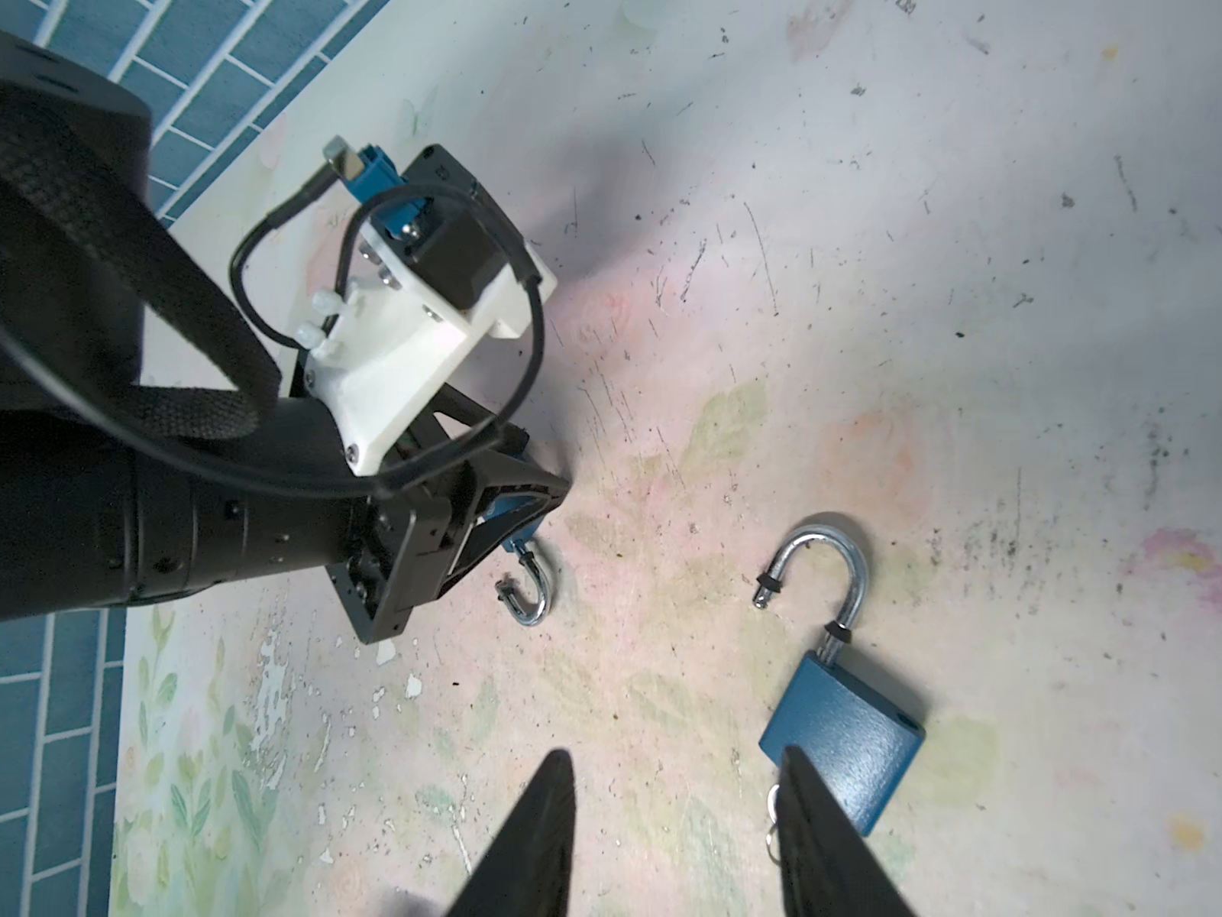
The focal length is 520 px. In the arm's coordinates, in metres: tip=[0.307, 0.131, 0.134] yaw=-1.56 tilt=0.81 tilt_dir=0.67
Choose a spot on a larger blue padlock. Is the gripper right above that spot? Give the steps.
Larger blue padlock: at (842, 745)
Going straight down, the gripper lands at: (822, 669)
Error right in the image ~ 0.006 m
Error up in the image ~ -0.023 m
Image right, in the arm's axes = (cos(yaw), sin(yaw)) = (cos(-1.56), sin(-1.56)) = (0.011, -1.000)
Image up, in the arm's axes = (-sin(yaw), cos(yaw)) = (1.000, 0.011)
Move = error right * image right + error up * image up = 0.006 * (0.011, -1.000) + (-0.023) * (1.000, 0.011) = (-0.023, -0.006) m
Goal = tip + move = (0.307, 0.131) + (-0.023, -0.006) = (0.284, 0.125) m
Distance to move = sqrt((-0.023)**2 + (-0.006)**2) = 0.024 m
Lined up (within 0.02 m)? 0.024 >= 0.02, so no
